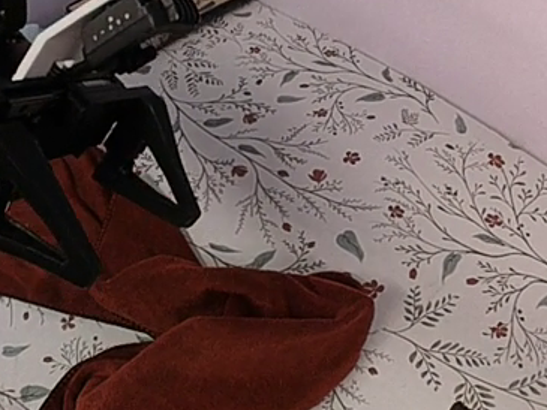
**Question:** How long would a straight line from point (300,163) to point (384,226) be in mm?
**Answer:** 104

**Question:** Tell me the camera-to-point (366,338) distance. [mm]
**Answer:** 343

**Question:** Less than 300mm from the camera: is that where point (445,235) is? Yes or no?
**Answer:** no

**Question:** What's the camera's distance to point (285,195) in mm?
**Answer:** 462

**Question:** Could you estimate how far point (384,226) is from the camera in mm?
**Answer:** 434

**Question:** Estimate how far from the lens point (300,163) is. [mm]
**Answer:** 484

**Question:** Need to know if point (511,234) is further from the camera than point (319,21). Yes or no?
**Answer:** no

